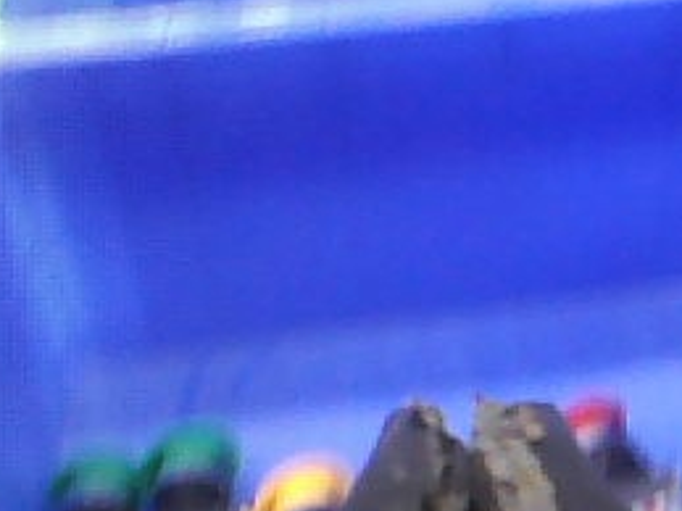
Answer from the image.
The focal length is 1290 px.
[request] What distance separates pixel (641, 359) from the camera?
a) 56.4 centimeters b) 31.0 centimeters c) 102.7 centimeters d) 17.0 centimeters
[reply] a
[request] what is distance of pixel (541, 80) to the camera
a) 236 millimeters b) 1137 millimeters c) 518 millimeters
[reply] c
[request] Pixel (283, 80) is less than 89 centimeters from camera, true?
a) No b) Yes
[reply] b
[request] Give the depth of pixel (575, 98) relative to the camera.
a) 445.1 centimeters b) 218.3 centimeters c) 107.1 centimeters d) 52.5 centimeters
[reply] d
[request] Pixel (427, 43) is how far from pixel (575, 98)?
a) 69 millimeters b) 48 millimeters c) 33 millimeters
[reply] a
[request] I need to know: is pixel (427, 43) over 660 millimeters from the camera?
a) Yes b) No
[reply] b
